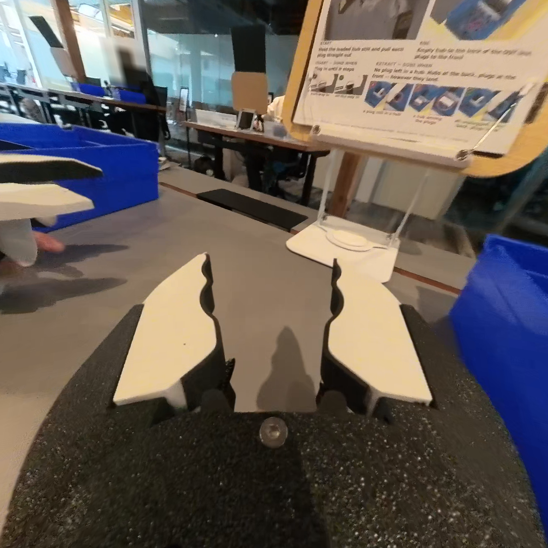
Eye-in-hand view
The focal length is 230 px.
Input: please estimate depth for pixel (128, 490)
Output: 4.1 centimetres.
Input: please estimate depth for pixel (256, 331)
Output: 22.2 centimetres.
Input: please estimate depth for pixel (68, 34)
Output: 348.8 centimetres.
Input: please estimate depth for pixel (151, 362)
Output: 6.7 centimetres.
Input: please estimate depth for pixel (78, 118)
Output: 334.3 centimetres.
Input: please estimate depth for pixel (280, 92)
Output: 364.5 centimetres.
